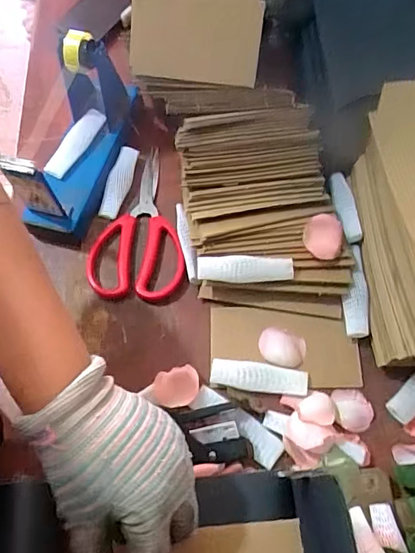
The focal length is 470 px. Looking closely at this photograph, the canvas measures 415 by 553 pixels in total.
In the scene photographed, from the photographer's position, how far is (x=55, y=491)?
0.253 m

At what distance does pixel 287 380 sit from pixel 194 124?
278 millimetres

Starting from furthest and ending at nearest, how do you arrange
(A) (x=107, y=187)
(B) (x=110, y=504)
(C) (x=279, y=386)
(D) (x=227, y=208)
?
1. (A) (x=107, y=187)
2. (D) (x=227, y=208)
3. (C) (x=279, y=386)
4. (B) (x=110, y=504)

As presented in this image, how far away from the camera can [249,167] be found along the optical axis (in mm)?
476

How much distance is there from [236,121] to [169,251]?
15.5 cm

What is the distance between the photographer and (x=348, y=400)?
1.381ft

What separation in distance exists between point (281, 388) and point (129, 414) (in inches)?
7.25

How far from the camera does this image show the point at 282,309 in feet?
1.494

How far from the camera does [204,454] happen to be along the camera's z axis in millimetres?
388

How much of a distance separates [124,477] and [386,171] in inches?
12.95

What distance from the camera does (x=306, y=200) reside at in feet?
1.517

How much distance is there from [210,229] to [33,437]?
0.838 feet

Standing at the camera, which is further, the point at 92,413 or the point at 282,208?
the point at 282,208

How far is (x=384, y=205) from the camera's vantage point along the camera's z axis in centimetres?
42.2

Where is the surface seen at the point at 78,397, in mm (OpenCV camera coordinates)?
(-73, 69, 265)

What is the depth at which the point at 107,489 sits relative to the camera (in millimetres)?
247

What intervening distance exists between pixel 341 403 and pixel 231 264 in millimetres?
160

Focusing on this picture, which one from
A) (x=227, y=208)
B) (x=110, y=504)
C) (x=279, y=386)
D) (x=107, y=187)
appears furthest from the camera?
(x=107, y=187)

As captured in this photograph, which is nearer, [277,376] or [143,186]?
[277,376]

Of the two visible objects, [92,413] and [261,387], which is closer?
[92,413]

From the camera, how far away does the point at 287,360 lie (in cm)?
43.7

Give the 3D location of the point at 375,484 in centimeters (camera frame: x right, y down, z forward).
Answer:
(13.5, 16.8, 37.5)

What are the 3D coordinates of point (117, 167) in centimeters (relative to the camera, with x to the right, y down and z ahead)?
(-10.0, -12.2, 52.0)
